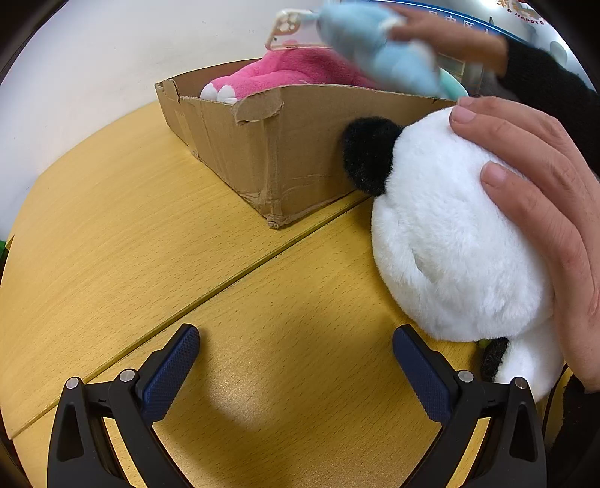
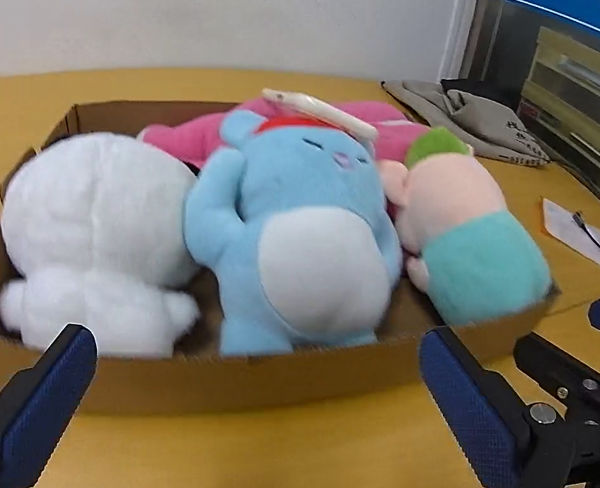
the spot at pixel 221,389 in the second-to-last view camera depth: 9.3 cm
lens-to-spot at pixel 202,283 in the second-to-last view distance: 12.7 cm
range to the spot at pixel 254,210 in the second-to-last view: 16.3 cm
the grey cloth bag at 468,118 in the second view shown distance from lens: 69.3 cm
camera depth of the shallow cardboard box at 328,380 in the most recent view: 23.8 cm
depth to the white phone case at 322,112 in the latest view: 27.5 cm
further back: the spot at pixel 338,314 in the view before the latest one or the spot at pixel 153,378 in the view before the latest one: The spot at pixel 338,314 in the view before the latest one
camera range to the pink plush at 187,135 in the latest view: 39.3 cm
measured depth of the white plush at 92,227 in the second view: 21.0 cm
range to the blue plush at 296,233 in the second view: 23.5 cm
